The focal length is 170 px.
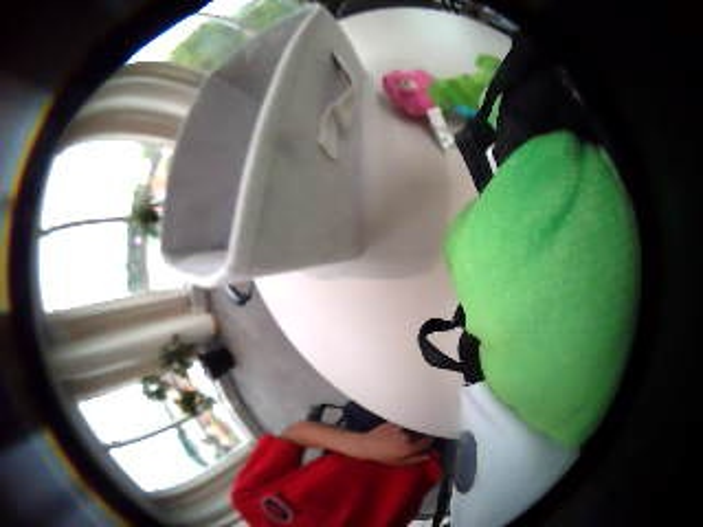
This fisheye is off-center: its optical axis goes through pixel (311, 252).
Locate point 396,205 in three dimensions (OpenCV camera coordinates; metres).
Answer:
(0.100, -0.056, 0.186)

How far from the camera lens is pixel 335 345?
9.34 inches

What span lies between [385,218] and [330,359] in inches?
8.84

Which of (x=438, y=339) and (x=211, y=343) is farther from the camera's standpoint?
(x=211, y=343)

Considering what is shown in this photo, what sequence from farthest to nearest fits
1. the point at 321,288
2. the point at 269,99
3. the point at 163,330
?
1. the point at 163,330
2. the point at 321,288
3. the point at 269,99

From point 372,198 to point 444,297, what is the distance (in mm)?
146

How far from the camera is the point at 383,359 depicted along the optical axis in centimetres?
19.6

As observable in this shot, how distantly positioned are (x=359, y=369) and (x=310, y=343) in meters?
0.089

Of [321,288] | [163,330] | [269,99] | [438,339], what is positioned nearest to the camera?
[269,99]

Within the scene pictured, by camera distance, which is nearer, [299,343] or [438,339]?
[438,339]

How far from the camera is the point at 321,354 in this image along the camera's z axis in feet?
0.824

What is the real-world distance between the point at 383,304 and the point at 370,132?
0.227 meters

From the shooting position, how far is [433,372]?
0.158m

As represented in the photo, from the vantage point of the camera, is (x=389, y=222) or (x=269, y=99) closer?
(x=269, y=99)

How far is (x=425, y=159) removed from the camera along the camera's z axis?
163 millimetres

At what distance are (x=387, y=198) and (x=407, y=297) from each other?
4.77 inches

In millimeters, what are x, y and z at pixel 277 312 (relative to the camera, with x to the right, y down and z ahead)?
(-63, 113, 303)

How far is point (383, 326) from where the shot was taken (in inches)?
7.78

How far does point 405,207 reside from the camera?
0.181 meters

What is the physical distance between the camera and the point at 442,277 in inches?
6.31

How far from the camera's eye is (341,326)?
0.230m

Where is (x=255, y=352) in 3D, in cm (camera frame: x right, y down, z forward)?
(-60.5, 108.7, 162.2)
